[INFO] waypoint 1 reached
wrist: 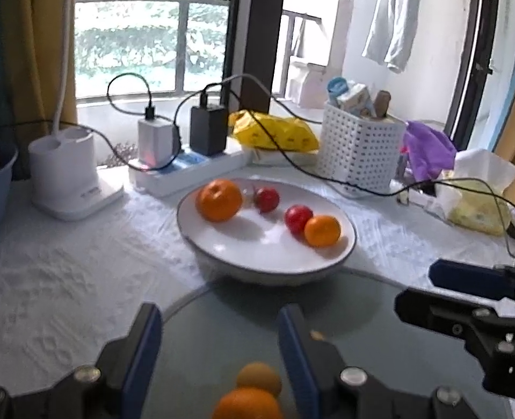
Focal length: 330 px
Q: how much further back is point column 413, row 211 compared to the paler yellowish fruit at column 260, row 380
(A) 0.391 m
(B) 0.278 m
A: (B) 0.278 m
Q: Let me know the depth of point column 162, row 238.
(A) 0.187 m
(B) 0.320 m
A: (B) 0.320 m
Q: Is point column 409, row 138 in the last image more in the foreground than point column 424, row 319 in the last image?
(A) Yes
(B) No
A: (B) No
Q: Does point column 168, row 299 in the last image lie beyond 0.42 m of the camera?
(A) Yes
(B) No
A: (B) No
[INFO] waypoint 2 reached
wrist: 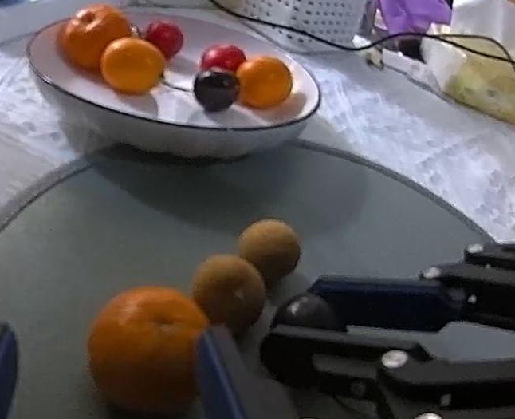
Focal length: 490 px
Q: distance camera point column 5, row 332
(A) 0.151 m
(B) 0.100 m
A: (B) 0.100 m
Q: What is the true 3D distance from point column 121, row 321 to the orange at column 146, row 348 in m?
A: 0.012 m
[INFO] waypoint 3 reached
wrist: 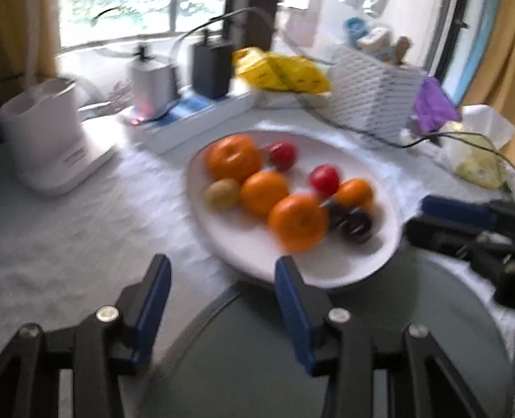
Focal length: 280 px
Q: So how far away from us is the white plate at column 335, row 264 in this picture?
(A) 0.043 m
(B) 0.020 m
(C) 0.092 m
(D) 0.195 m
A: (D) 0.195 m
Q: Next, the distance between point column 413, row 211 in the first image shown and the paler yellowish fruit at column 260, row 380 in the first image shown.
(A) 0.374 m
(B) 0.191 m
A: (A) 0.374 m
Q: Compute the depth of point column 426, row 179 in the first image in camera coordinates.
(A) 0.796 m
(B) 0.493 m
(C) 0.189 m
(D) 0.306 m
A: (B) 0.493 m
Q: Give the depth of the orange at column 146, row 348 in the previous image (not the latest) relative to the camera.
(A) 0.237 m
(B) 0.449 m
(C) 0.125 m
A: (C) 0.125 m
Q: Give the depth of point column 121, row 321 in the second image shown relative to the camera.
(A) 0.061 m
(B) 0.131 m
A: (B) 0.131 m
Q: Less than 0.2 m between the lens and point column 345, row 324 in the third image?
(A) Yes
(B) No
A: (A) Yes
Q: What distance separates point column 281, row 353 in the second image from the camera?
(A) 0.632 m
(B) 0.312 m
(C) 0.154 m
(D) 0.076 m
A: (C) 0.154 m
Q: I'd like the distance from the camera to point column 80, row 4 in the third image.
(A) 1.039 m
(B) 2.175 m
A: (A) 1.039 m
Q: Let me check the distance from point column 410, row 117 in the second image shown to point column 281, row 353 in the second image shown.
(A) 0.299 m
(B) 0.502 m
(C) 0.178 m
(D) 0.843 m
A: (A) 0.299 m
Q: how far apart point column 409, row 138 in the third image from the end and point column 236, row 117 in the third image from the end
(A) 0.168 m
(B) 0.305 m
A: (B) 0.305 m
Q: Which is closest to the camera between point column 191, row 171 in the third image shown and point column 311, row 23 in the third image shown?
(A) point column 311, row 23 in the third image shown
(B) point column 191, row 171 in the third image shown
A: (B) point column 191, row 171 in the third image shown
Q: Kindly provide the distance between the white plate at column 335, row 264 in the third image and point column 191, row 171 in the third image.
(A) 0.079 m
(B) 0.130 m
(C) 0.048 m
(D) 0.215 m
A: (B) 0.130 m
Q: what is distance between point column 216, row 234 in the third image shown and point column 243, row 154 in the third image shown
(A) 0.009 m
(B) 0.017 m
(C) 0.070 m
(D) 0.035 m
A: (C) 0.070 m
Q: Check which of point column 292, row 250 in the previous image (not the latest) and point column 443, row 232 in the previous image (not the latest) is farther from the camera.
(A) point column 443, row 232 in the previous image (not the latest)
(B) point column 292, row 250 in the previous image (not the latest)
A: (A) point column 443, row 232 in the previous image (not the latest)
